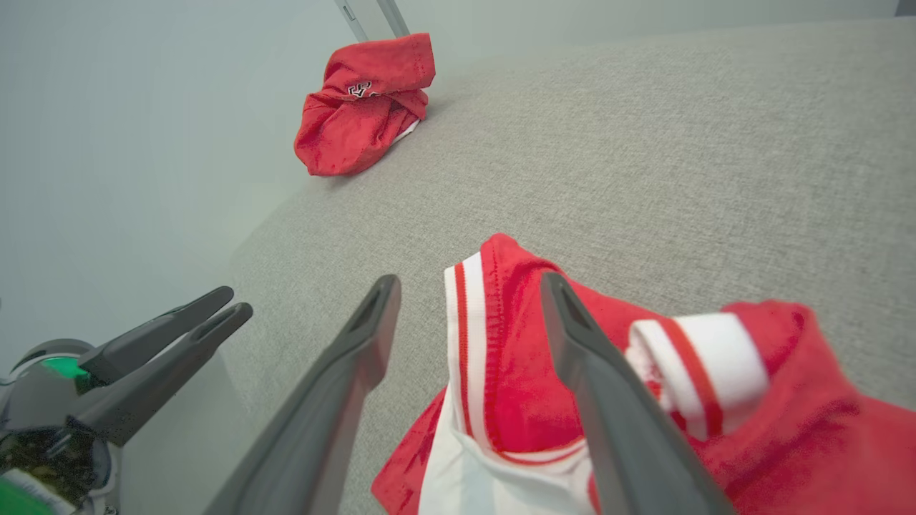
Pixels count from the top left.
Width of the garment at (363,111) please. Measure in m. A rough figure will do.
Probably around 0.13m.
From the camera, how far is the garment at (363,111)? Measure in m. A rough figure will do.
The depth is 0.36m.
